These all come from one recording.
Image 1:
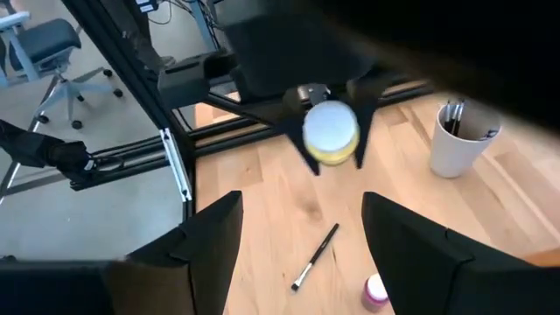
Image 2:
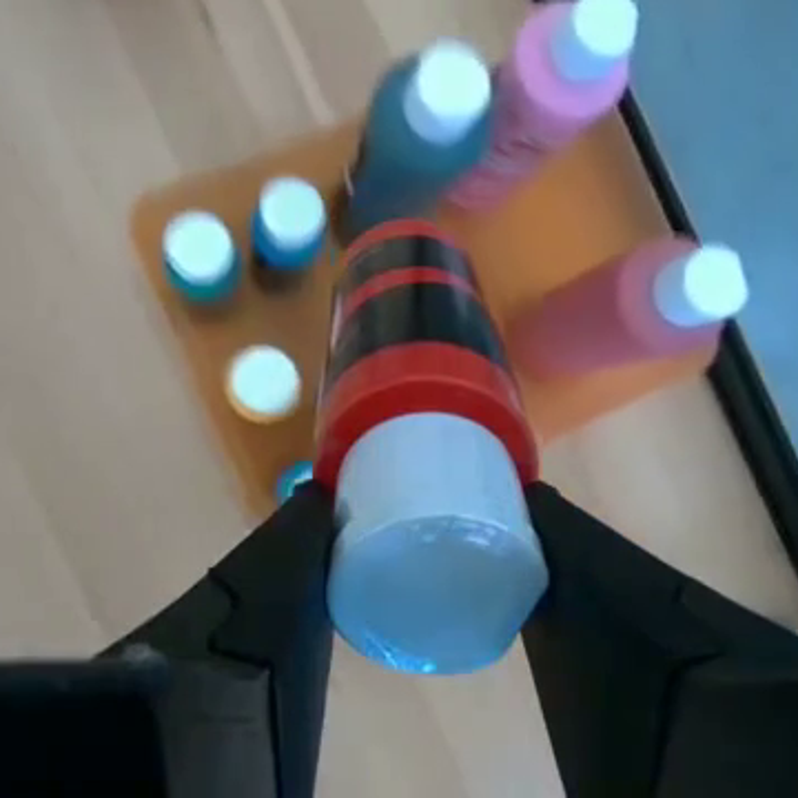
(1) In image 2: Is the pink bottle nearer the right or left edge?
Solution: right
